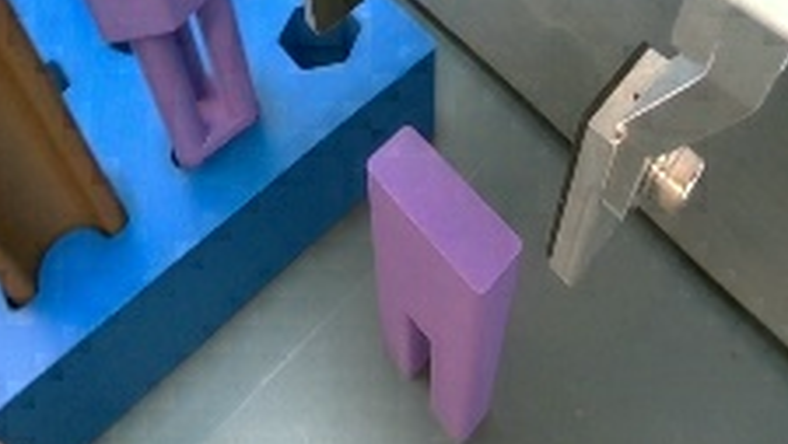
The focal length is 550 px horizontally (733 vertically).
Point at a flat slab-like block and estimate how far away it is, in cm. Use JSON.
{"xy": [439, 284], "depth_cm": 17.7}
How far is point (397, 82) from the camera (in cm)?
27.4
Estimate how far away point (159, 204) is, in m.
0.237
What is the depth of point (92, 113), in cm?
26.2
